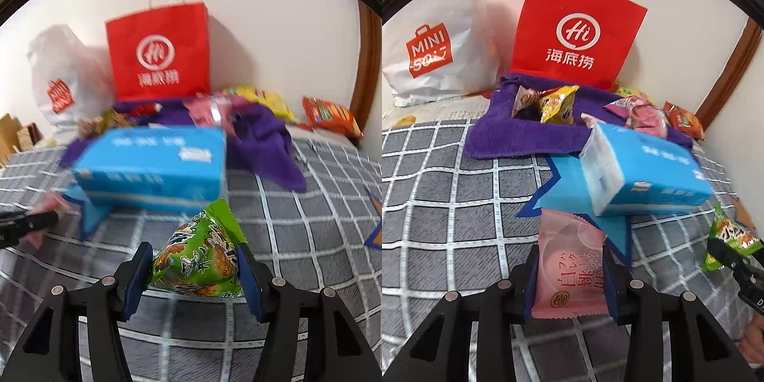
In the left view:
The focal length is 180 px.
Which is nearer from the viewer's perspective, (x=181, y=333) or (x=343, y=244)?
(x=181, y=333)

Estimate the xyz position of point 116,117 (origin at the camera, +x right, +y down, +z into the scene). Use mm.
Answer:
(-120, -119, 258)

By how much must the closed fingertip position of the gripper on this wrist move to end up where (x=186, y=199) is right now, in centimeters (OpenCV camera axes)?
(-0.7, -3.5, 3.5)

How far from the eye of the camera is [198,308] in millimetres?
111

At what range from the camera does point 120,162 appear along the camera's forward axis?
0.157 meters

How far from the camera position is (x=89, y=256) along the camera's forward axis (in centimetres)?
14.7

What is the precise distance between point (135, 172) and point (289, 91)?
1.620 ft

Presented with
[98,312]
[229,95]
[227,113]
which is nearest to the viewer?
[98,312]

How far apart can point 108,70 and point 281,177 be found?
506 millimetres

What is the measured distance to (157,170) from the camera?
14.6 cm

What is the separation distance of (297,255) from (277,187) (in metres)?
0.089

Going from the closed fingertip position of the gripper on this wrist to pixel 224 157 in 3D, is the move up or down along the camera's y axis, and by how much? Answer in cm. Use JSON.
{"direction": "up", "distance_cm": 7.2}

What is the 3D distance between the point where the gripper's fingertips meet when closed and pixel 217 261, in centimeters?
3.4

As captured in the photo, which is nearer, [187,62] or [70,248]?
[70,248]

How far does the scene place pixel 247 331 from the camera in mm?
92

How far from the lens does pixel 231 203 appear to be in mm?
188

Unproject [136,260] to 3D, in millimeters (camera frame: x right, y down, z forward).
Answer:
(-29, 37, 89)

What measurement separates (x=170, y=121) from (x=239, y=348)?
1.202 feet

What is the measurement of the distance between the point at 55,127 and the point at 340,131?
811 mm

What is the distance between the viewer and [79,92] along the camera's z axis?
1.114ft

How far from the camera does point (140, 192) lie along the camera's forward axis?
6.57 inches

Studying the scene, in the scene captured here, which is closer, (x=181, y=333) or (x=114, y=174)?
(x=181, y=333)

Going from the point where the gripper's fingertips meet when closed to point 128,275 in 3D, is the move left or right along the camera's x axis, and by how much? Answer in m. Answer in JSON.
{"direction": "left", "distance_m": 0.033}

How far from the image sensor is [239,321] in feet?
0.327

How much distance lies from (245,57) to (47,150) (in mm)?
535

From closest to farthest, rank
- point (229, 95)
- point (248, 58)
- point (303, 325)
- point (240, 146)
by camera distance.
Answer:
point (303, 325) < point (240, 146) < point (229, 95) < point (248, 58)

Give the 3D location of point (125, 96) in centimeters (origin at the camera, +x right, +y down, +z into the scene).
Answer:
(-16.4, -23.8, 39.1)
